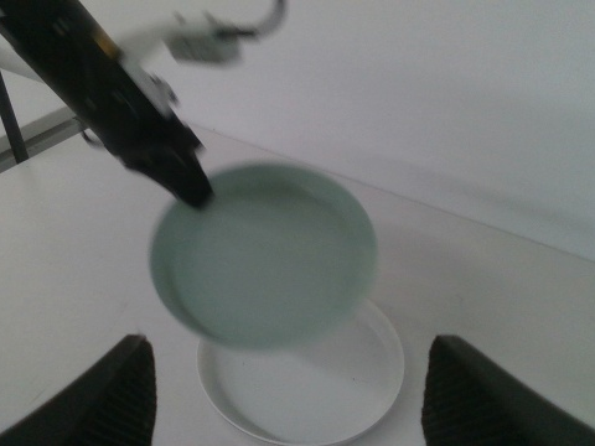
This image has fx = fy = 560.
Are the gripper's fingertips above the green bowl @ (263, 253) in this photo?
No.
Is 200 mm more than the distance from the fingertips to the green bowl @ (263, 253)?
No.
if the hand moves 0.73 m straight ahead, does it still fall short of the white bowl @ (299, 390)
No.
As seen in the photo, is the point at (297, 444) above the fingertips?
No.
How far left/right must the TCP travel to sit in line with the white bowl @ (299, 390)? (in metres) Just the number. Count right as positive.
+0.027
